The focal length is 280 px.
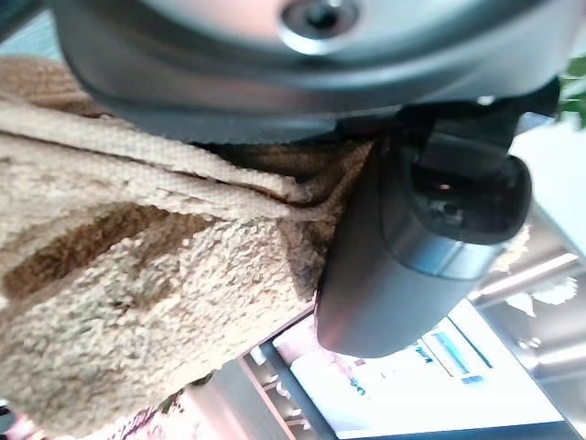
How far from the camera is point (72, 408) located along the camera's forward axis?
0.084 metres

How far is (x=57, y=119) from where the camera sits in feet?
0.216

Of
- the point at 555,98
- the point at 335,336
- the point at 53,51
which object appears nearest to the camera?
the point at 555,98

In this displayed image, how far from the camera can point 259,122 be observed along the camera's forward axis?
57 mm

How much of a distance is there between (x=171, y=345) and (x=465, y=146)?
9.7 cm

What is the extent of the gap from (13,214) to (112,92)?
5.6 cm

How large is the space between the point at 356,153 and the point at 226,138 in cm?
3.7

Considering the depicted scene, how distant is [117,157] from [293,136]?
1.84 inches

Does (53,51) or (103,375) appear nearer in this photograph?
(103,375)

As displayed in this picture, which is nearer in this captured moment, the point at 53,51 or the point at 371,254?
the point at 371,254

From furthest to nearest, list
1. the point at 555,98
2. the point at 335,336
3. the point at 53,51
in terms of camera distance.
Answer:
the point at 53,51
the point at 335,336
the point at 555,98

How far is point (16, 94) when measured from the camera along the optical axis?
0.070 m

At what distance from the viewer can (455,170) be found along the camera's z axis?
2.39 inches

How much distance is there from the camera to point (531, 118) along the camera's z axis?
0.061 meters

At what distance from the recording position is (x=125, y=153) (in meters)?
0.070

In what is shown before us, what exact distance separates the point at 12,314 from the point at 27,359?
0.014 m

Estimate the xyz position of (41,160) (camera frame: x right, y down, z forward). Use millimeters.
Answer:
(-67, -18, 69)

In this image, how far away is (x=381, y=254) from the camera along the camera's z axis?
0.214 feet

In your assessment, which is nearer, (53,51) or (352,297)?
(352,297)

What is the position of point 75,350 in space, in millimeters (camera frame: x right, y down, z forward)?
(-69, 35, 82)

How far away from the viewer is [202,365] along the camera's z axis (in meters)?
0.093

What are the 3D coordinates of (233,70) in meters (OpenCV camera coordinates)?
(-0.012, -0.027, 0.046)

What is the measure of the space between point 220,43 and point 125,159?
45 millimetres
